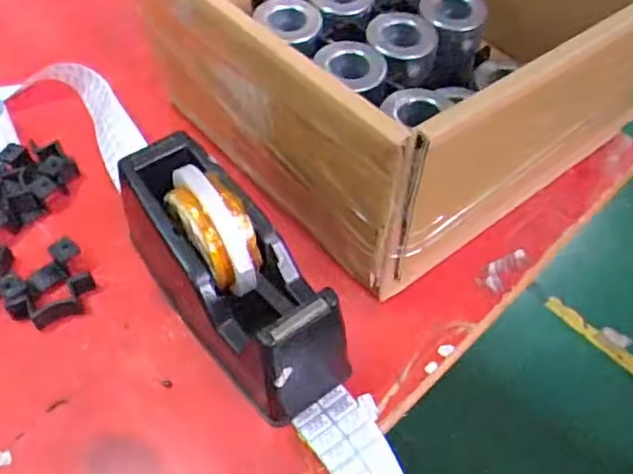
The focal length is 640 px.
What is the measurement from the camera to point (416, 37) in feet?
1.78

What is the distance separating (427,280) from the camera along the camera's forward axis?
49.3 cm

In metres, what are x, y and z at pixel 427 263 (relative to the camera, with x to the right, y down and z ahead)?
(0.083, 0.020, 0.480)

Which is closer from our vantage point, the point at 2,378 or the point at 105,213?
the point at 2,378

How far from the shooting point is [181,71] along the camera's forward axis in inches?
20.90

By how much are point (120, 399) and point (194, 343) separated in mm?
63

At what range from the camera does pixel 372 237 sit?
0.42m

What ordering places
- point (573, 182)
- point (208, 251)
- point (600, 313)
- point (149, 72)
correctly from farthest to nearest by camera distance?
point (600, 313)
point (149, 72)
point (573, 182)
point (208, 251)

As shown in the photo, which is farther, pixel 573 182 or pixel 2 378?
pixel 573 182

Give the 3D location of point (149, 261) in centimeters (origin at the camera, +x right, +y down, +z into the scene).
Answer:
(-13.0, 1.9, 49.5)

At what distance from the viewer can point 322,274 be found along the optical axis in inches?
19.48

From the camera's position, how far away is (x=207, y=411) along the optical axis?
0.44m

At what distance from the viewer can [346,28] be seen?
1.832 ft

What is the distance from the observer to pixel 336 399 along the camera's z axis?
0.44 metres

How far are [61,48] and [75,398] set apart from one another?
0.40 meters

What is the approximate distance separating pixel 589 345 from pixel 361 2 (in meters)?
1.08

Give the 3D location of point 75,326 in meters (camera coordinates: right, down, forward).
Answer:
(-0.179, 0.066, 0.470)

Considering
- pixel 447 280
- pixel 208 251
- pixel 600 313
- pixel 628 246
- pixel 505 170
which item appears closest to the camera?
pixel 208 251

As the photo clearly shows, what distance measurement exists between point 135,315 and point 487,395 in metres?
1.19

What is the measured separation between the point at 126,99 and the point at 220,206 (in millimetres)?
283

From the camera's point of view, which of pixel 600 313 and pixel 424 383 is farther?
pixel 600 313

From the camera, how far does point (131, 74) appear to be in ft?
2.11

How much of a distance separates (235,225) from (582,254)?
1.27 metres
